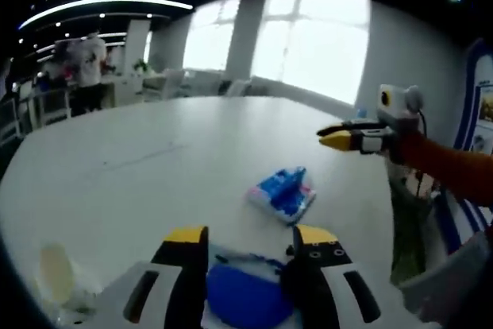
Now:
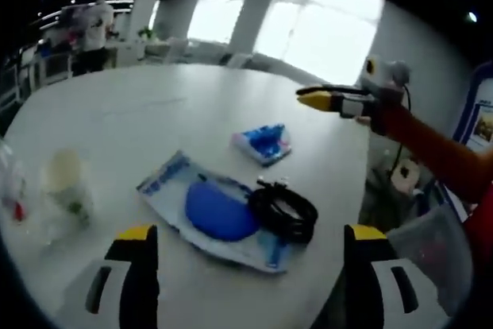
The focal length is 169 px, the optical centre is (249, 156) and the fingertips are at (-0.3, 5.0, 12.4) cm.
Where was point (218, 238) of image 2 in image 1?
out of view
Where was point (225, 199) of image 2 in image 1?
[252, 281]
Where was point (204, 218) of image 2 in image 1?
[232, 312]
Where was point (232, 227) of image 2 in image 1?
[265, 316]
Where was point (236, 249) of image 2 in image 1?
out of view
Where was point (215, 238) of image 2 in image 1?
out of view
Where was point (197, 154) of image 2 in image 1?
[209, 222]
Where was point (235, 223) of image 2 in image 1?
[268, 310]
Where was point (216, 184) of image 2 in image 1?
[238, 264]
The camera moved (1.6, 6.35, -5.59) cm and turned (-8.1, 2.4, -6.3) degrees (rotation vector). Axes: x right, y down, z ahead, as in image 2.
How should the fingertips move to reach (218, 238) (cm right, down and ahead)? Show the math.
Match in image 1: out of view, so can't triangulate
Estimated depth ≈ 18.1 cm
Right of the camera ≈ -3.7 cm
Down from the camera ≈ 9.6 cm
From the fingertips = (right, down, depth) - fingertips = (-3.7, 9.6, 18.1) - (-0.3, 5.0, 12.4) = (-3.4, 4.6, 5.7) cm
Would the fingertips close on that exact spot? no
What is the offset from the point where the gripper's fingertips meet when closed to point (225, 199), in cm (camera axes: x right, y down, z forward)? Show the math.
Match in image 1: (252, 281)
Lens distortion: too large to triangulate
Estimated depth ≈ 23.4 cm
Right of the camera ≈ -3.5 cm
Down from the camera ≈ 6.1 cm
From the fingertips = (right, down, depth) - fingertips = (-3.5, 6.1, 23.4) - (-0.3, 5.0, 12.4) = (-3.2, 1.1, 11.0) cm
Would the fingertips close on that exact spot? no
